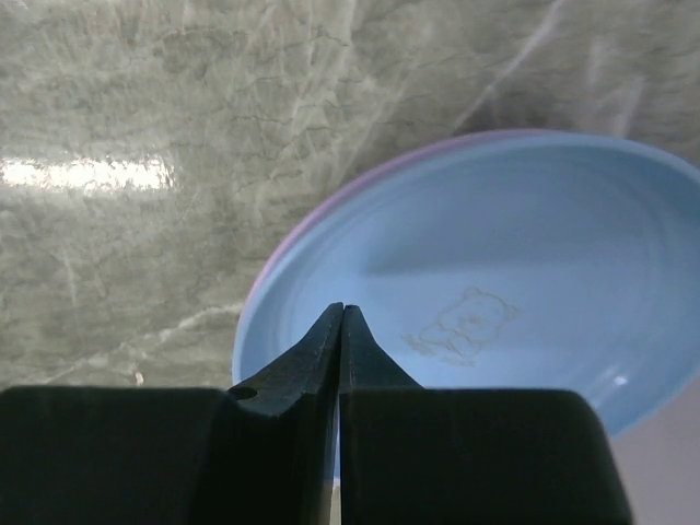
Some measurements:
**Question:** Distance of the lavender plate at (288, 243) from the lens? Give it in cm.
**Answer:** I'd estimate 14.2 cm.

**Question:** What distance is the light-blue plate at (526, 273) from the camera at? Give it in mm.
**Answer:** 178 mm, roughly.

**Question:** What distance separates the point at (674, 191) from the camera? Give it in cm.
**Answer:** 14.4 cm or so.

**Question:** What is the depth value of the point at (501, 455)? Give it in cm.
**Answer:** It's roughly 3.0 cm from the lens.

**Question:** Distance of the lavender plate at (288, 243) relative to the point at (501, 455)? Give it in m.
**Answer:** About 0.118 m.

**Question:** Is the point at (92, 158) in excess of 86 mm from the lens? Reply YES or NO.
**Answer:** YES

